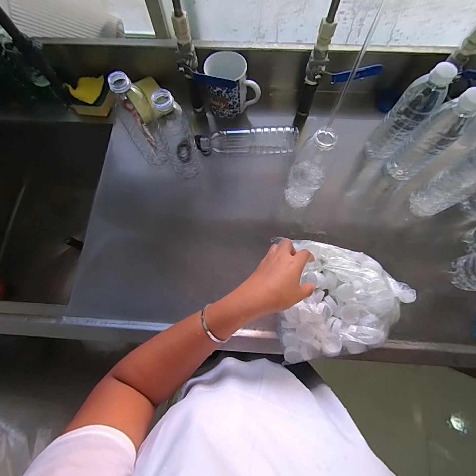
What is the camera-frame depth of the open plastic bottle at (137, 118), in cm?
48.3
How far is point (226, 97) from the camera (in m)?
0.529
